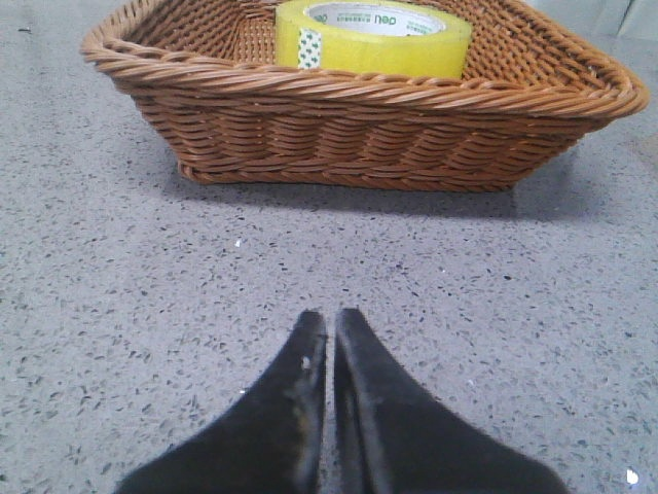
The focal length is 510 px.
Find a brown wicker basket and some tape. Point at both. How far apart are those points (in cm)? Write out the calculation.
Brown wicker basket: at (360, 134), depth ≈ 22.4 cm
Tape: at (372, 37), depth ≈ 25.4 cm
Gap in the image plane ≈ 5.4 cm
Depth gap = 25.4 - 22.4 = 3.0 cm
Distance = √(gap in the image plane² + depth gap²) = √(5.4² + 3.0²) = 6.2 cm
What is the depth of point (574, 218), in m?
0.26
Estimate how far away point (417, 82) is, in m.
0.20
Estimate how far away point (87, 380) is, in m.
0.16
